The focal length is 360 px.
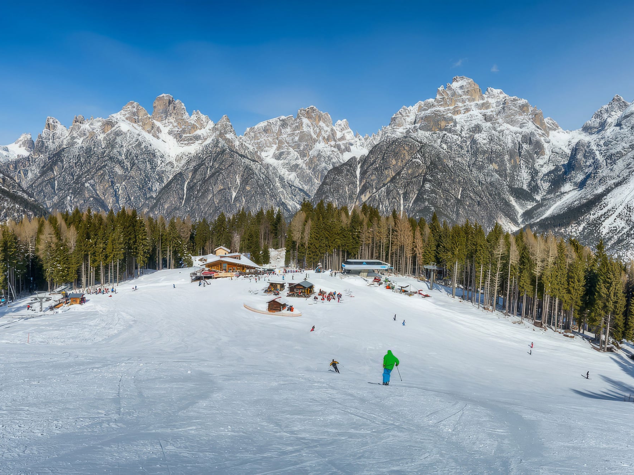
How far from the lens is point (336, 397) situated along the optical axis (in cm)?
1302

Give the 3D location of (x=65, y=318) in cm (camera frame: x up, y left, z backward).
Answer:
(-848, 2642, -3711)

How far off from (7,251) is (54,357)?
57160mm

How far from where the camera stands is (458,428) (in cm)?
1017

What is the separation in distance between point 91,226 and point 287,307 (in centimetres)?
4647

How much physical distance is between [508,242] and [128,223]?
76468mm

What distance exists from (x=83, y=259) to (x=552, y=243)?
79.6 meters

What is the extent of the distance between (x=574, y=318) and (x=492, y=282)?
13.8 metres

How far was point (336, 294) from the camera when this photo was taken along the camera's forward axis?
56301 mm

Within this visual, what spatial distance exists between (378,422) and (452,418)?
94.9 inches

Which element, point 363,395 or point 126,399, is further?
point 363,395

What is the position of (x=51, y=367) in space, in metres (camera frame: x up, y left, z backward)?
(-5.69, 11.65, -15.47)

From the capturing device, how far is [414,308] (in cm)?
5231

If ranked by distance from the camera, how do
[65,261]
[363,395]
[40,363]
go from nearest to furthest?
[363,395] → [40,363] → [65,261]

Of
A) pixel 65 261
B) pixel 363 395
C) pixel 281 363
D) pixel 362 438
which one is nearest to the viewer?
pixel 362 438

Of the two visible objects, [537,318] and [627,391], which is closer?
[627,391]

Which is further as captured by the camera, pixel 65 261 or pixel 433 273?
pixel 433 273

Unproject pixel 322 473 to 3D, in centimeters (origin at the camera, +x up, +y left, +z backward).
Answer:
(-453, -9, -694)

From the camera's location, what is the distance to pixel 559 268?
53657 millimetres

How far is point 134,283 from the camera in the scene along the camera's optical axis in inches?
2711

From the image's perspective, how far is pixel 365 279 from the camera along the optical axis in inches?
2849

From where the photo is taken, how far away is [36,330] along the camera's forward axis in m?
29.8

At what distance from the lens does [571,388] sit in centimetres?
2497
